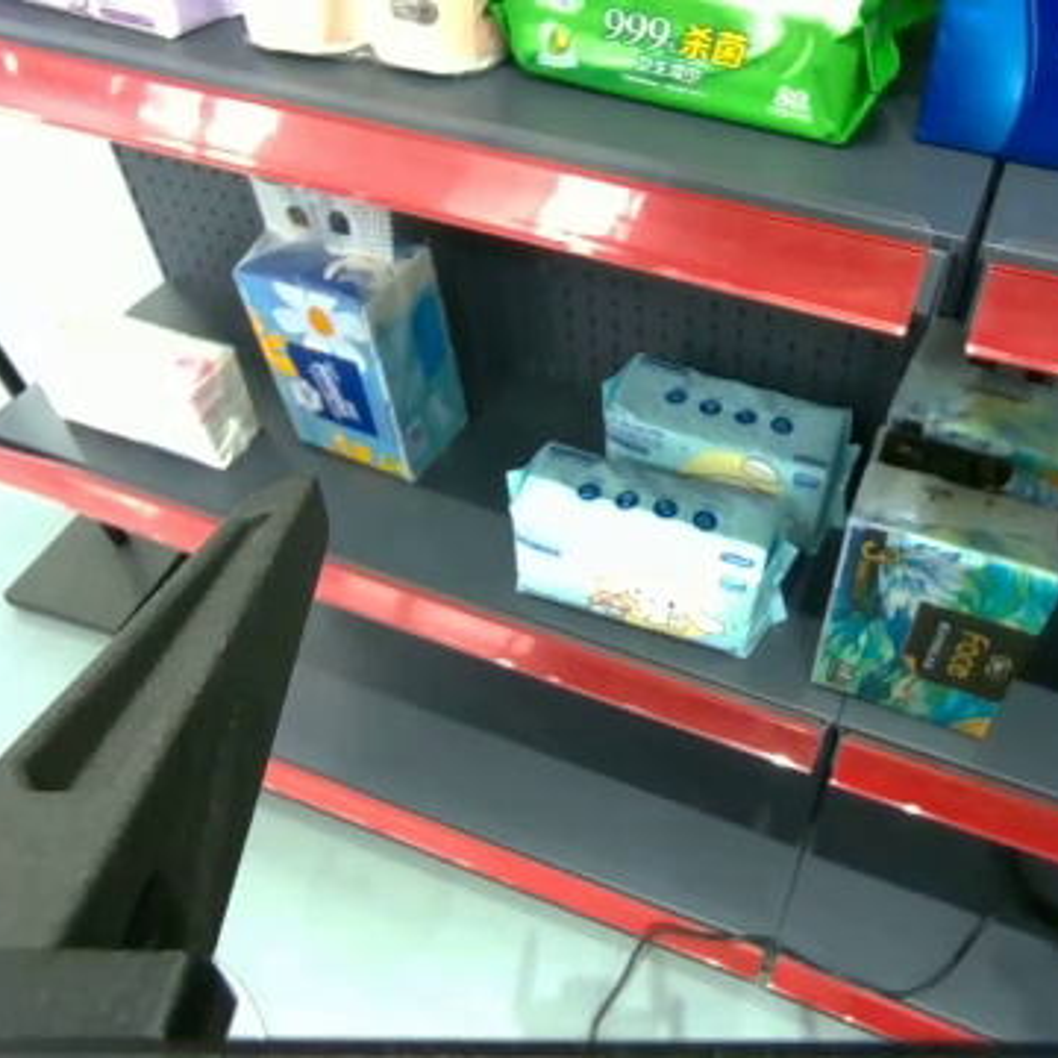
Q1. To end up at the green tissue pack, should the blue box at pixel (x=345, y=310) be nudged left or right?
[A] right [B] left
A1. A

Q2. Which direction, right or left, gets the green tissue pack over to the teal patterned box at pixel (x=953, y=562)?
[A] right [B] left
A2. A

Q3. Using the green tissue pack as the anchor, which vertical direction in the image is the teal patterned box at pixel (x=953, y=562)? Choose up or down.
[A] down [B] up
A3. A

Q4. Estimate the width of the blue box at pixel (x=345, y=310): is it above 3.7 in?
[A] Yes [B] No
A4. A

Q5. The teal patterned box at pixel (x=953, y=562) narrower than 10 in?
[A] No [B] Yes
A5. B

